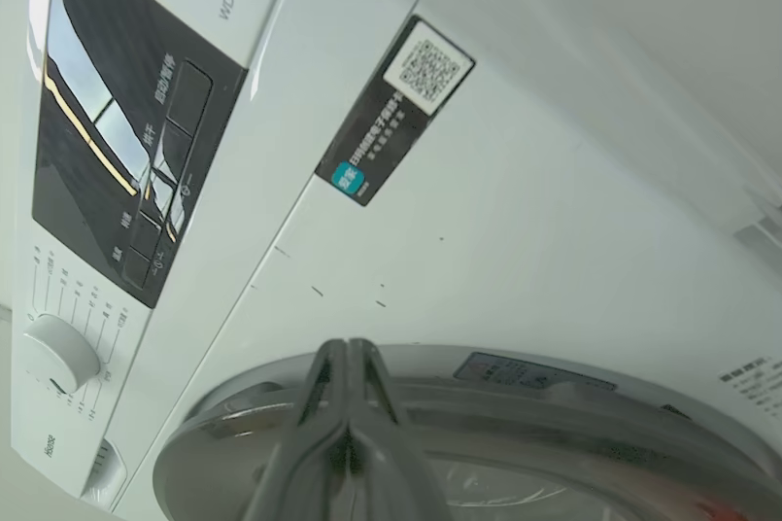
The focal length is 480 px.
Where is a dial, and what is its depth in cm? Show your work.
Pixel: (60, 358)
Opposite edges: (28, 326), (84, 382)
Apparent size = √((84 − 28)² + (382 − 326)²) = 79 px
Actual size ≈ 5.3 cm
Depth = focal length × actual size / apparent size = 480 × 5.3 / 79 = 32.2 cm
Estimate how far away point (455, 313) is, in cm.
23.6
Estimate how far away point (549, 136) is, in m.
0.175
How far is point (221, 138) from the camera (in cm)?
20.3
